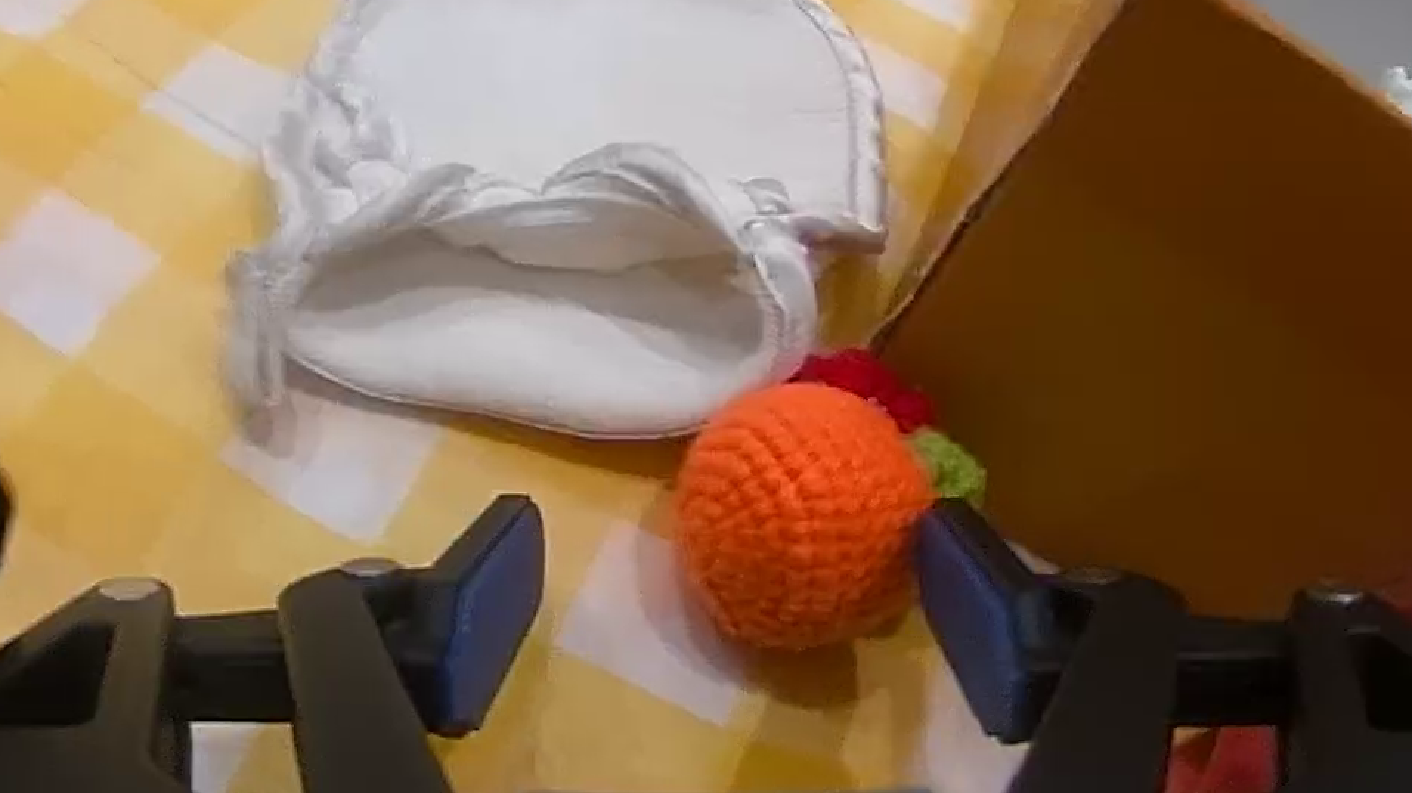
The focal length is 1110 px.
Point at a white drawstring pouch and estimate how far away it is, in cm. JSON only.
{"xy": [510, 226], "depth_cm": 18.7}
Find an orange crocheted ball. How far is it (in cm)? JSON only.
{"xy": [805, 486], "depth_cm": 15.5}
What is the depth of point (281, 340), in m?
0.168
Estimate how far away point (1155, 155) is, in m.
0.145
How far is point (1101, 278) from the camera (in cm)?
16.1
